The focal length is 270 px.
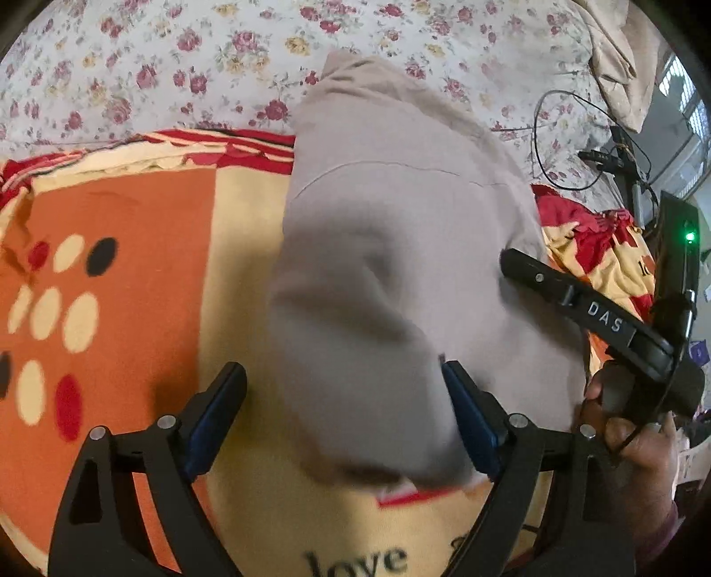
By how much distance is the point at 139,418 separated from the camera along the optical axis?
92mm

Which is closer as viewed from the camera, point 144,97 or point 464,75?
point 144,97

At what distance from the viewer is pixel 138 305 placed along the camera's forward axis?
120 millimetres

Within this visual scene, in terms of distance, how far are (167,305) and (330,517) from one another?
0.442 ft

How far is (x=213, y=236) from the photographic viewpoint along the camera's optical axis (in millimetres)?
156

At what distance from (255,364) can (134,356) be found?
0.066 metres

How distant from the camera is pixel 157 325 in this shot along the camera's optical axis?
0.388 feet

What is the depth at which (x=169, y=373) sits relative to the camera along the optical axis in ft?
0.355

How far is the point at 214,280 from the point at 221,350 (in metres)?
0.041

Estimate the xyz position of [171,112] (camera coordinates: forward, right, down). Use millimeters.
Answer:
(197, -177, -184)

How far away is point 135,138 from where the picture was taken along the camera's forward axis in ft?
0.642

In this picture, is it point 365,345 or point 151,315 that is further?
point 151,315

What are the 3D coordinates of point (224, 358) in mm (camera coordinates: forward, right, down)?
(120, -57, 33)

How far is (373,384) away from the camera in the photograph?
8.7 cm

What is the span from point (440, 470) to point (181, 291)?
0.489 ft

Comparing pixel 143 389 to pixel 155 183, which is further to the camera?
pixel 155 183

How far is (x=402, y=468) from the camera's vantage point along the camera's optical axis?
3.02 inches

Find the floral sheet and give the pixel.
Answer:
(178, 67)
